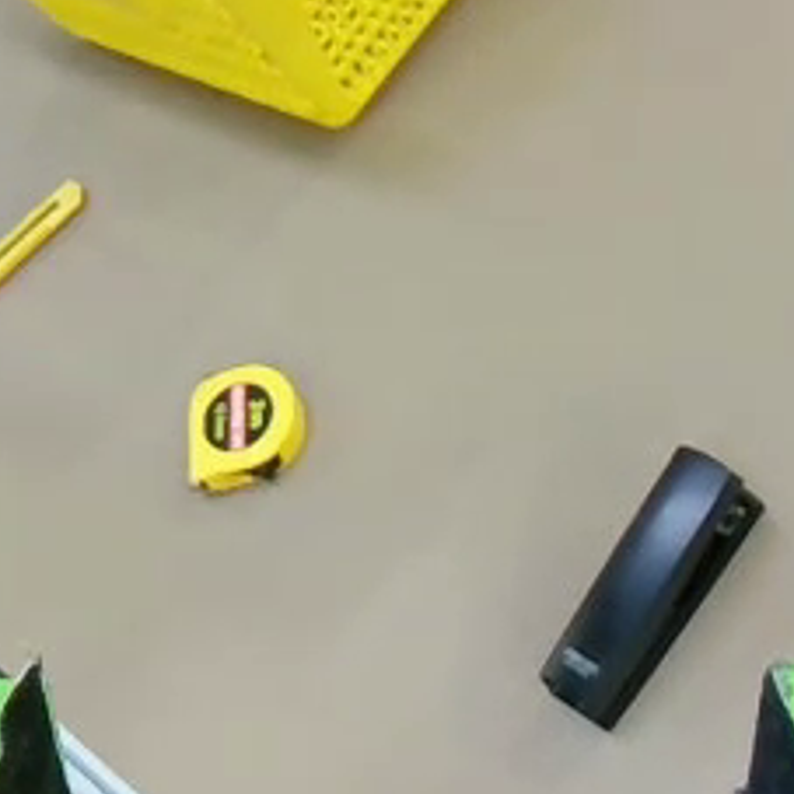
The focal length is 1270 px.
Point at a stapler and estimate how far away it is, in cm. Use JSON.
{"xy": [655, 582], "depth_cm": 48.7}
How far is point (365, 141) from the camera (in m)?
0.73
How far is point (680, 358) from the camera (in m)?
0.58
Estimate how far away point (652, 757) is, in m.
0.49
